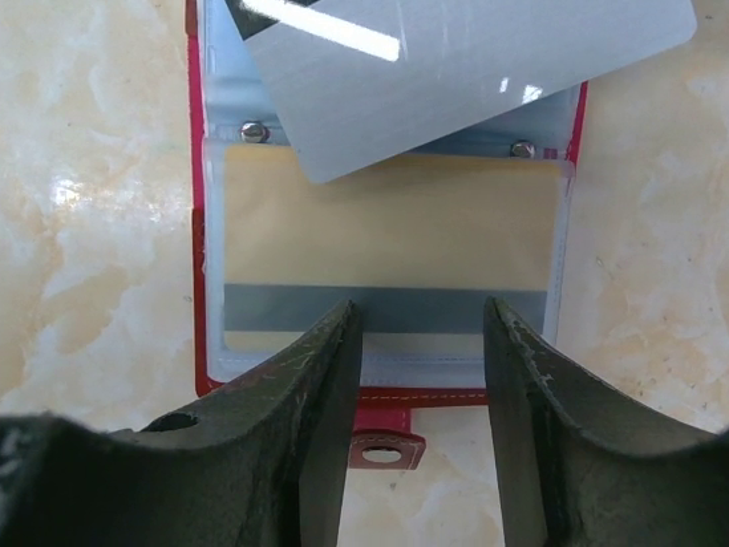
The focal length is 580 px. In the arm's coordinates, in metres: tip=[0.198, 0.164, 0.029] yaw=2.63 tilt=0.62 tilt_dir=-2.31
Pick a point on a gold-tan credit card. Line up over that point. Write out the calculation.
Gold-tan credit card: at (392, 214)
Going straight down, the gripper lands at: (420, 306)
Gap right in the image ≈ -0.007 m
Gap up in the image ≈ 0.024 m
Image right, in the arm's axes = (cos(yaw), sin(yaw)) = (cos(2.63), sin(2.63)) = (-0.872, 0.490)
Image up, in the arm's axes = (-sin(yaw), cos(yaw)) = (-0.490, -0.872)
Move = gap right × image right + gap up × image up = -0.007 × (-0.872, 0.490) + 0.024 × (-0.490, -0.872) = (-0.006, -0.024) m
Target = tip + move = (0.198, 0.164) + (-0.006, -0.024) = (0.192, 0.140) m
Distance to move = √((-0.006)² + (-0.024)²) = 0.025 m
Lined up before moving (within 0.02 m)? 0.025 ≥ 0.02, so no
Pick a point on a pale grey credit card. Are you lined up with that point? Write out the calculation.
Pale grey credit card: at (458, 31)
Going straight down, the gripper lands at: (420, 306)
Gap right in the image ≈ 0.004 m
Gap up in the image ≈ 0.066 m
Image right, in the arm's axes = (cos(yaw), sin(yaw)) = (cos(2.63), sin(2.63)) = (-0.872, 0.490)
Image up, in the arm's axes = (-sin(yaw), cos(yaw)) = (-0.490, -0.872)
Move = gap right × image right + gap up × image up = 0.004 × (-0.872, 0.490) + 0.066 × (-0.490, -0.872) = (-0.036, -0.056) m
Target = tip + move = (0.198, 0.164) + (-0.036, -0.056) = (0.162, 0.108) m
Distance to move = √((-0.036)² + (-0.056)²) = 0.067 m
Lined up (within 0.02 m)? 0.067 ≥ 0.02, so no
